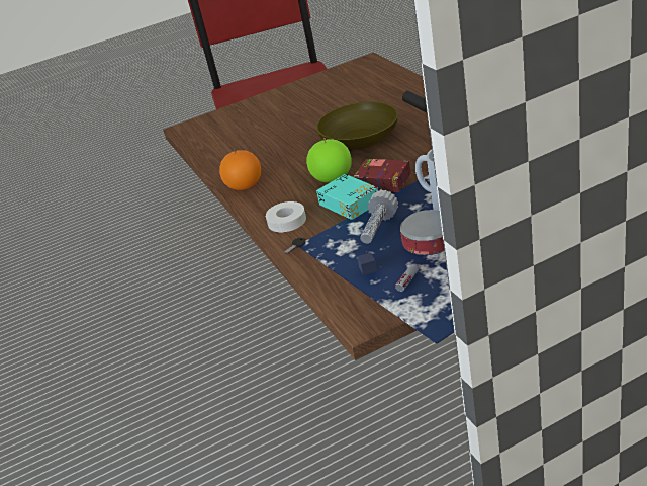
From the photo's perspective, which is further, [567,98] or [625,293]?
[625,293]

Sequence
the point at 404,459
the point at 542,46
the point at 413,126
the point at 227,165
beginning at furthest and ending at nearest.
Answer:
the point at 404,459
the point at 413,126
the point at 227,165
the point at 542,46

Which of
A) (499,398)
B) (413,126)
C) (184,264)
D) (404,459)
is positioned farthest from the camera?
(184,264)

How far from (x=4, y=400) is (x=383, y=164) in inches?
62.98

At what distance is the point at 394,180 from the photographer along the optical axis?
4.598 feet

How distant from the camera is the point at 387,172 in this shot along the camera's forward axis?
4.669ft

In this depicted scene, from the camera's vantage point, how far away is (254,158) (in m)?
1.51

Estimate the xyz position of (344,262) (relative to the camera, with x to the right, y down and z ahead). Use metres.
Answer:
(0.033, 0.031, 1.266)

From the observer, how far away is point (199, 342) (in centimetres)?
249.9

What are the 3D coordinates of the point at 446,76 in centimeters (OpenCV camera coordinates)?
(8.9, -12.0, 57.4)

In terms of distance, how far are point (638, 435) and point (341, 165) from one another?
0.73 m

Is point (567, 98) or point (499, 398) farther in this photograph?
point (499, 398)

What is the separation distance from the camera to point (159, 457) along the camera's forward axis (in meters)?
2.13

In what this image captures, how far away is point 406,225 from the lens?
125.8cm

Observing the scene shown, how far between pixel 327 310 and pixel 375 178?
1.086 ft

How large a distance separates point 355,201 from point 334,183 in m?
0.08

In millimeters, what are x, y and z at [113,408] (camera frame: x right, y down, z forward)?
(-611, 482, 2320)

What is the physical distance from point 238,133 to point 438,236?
687 millimetres

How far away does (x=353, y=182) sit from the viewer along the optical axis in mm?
1410

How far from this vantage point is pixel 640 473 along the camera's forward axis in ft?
3.10

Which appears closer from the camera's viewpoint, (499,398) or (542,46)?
(542,46)

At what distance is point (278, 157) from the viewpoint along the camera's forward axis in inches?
63.82

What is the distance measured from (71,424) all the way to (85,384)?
0.17 m
